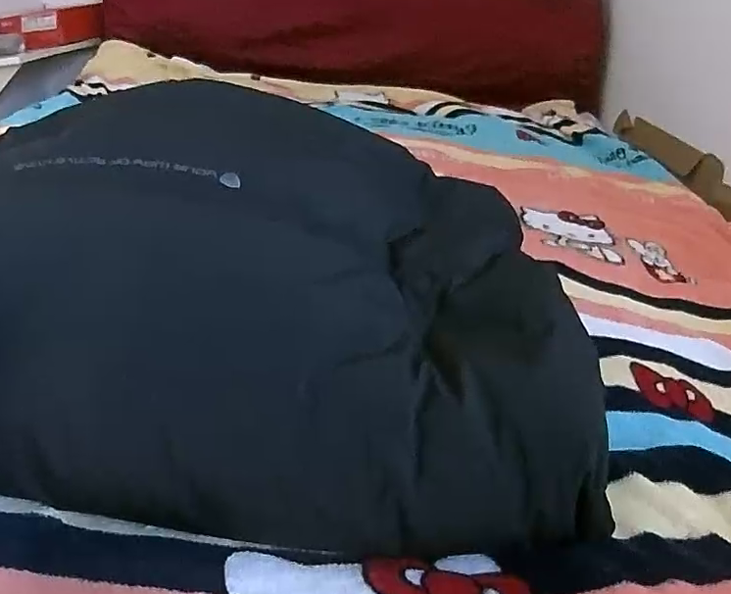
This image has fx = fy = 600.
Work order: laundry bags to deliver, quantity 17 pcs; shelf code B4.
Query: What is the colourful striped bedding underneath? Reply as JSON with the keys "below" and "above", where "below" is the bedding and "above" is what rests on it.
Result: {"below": "striped bedding", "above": "puffy dark padded item"}
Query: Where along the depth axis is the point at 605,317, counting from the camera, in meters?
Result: approx. 0.557 m
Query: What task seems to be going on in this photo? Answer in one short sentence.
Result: Something soft and bulky seems to be being handled or folded on a bed.
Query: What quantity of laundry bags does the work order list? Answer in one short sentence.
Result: The work order lists 17 pcs of laundry bags.
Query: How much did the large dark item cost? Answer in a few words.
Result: Can't tell from the photo.
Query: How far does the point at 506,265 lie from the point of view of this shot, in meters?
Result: approx. 0.334 m
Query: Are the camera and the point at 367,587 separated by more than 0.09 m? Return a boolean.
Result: true
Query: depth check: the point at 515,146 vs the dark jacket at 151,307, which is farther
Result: the point at 515,146
